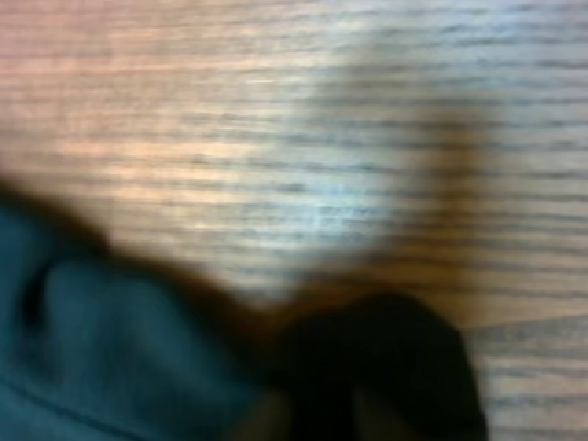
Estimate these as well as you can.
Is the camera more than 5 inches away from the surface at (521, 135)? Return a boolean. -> false
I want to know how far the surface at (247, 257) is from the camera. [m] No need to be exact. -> 0.11 meters
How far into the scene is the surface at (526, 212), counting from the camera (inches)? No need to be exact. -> 4 inches
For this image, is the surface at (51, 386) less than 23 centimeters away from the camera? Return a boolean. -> true
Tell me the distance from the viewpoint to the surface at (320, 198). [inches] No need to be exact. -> 4 inches
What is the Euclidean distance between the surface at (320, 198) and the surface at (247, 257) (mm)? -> 24 millimeters
